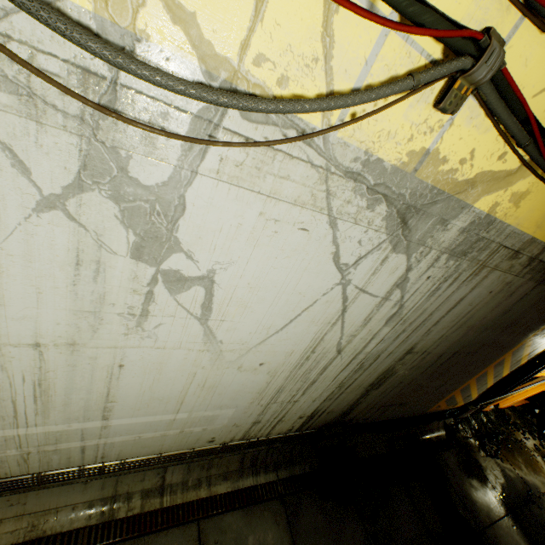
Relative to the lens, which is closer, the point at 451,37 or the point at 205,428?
the point at 451,37

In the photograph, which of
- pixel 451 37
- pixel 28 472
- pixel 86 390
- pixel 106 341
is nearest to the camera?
pixel 451 37

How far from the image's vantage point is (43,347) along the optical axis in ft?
6.67

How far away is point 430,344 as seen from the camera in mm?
4105

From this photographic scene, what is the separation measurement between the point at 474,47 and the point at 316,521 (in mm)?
6485

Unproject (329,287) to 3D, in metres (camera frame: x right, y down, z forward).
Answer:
(0.54, 0.14, 2.55)

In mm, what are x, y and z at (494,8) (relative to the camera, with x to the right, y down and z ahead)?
(1184, -1411, 1454)

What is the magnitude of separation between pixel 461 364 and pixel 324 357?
11.5ft

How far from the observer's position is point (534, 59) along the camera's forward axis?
1.70 meters

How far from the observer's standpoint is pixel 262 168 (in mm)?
1645

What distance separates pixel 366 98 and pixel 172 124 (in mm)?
1009

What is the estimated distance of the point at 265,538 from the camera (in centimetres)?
431

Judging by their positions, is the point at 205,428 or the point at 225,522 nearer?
the point at 205,428

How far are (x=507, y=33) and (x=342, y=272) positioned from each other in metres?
1.79

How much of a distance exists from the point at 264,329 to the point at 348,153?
1.71 metres

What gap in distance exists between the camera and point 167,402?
3.01m

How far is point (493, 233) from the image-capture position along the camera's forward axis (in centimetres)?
276

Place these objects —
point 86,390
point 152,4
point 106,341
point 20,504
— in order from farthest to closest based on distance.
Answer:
1. point 20,504
2. point 86,390
3. point 106,341
4. point 152,4

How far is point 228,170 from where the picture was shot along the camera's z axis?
160cm

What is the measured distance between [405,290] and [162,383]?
274 cm

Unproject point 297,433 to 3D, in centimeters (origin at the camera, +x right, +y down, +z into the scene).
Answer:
(45, 288, 489)

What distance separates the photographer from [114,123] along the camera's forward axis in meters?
1.30

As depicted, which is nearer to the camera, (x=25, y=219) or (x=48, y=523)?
(x=25, y=219)
